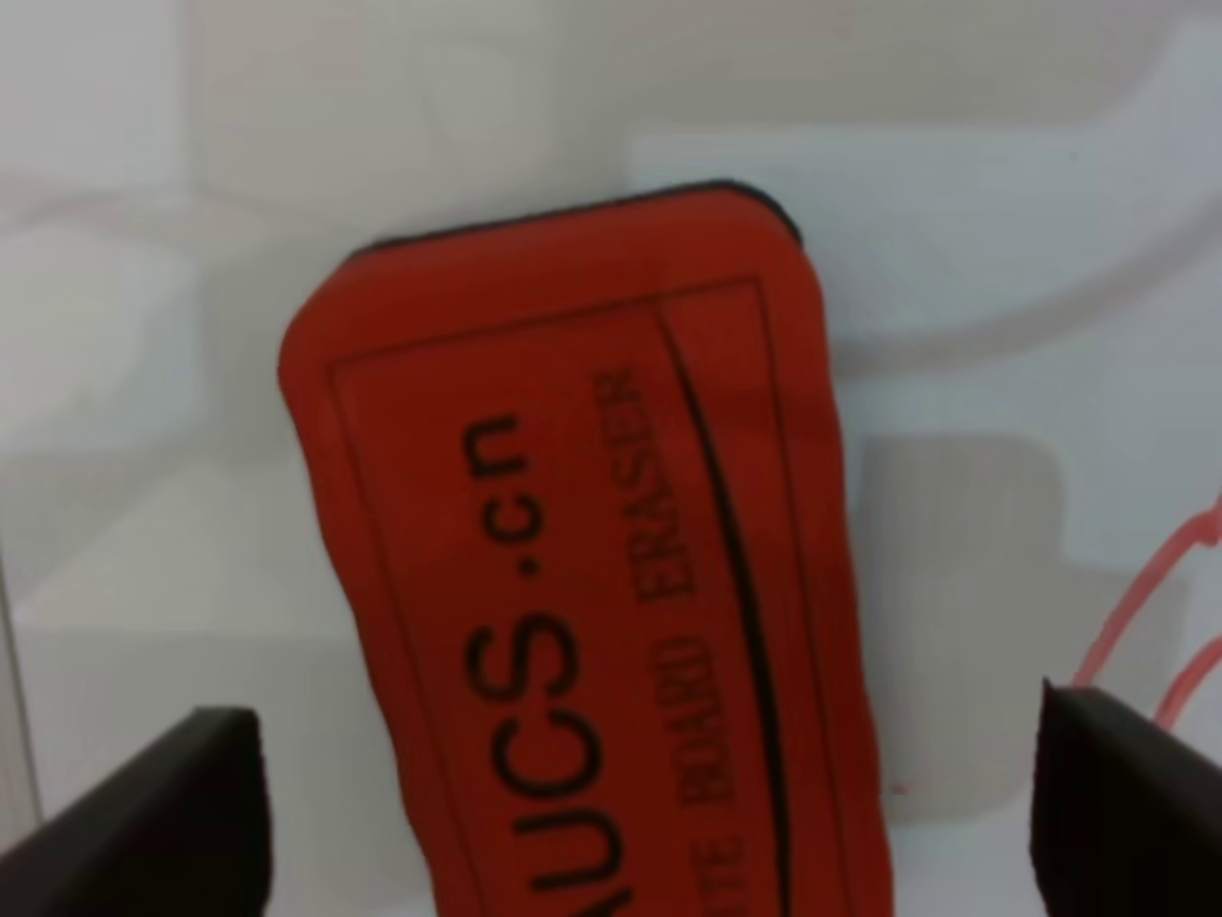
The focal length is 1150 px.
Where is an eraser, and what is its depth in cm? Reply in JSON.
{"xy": [575, 575], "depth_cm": 12.2}
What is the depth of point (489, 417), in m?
0.116
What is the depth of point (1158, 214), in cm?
13.4
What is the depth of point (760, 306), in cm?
11.2
